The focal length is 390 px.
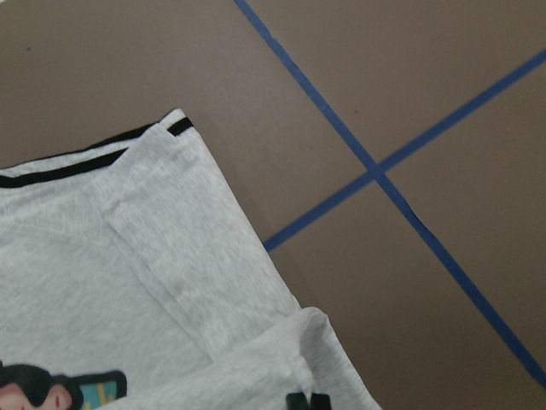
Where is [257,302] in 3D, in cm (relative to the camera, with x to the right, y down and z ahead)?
(-1.4, 7.9, 31.6)

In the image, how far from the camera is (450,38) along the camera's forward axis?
38.2 centimetres

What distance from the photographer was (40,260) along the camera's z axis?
35.2 cm

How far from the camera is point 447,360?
0.302 meters

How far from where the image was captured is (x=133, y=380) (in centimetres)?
31.5

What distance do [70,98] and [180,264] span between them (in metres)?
0.214

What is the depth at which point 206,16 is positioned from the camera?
16.31 inches

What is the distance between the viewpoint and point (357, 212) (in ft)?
1.120

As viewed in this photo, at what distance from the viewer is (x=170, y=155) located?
0.357 meters

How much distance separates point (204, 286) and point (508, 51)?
35.5 cm

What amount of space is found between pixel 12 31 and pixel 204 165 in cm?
28.6

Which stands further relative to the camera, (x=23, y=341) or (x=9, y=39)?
(x=9, y=39)

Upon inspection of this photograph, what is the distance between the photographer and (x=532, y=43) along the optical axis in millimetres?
374

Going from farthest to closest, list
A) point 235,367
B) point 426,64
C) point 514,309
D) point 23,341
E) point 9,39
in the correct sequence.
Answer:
1. point 9,39
2. point 426,64
3. point 23,341
4. point 514,309
5. point 235,367

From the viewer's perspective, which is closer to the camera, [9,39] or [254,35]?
[254,35]

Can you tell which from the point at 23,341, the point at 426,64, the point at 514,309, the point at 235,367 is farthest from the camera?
the point at 426,64

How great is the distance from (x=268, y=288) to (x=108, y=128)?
0.222 m

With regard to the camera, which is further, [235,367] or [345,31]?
[345,31]

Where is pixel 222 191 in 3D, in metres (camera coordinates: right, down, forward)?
(-0.045, -0.011, 0.346)

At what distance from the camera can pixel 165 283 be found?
1.084 feet

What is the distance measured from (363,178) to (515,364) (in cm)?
18.5

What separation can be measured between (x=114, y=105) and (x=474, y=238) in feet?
1.165

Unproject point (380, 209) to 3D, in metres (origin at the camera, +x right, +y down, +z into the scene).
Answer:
(0.091, 0.005, 0.340)
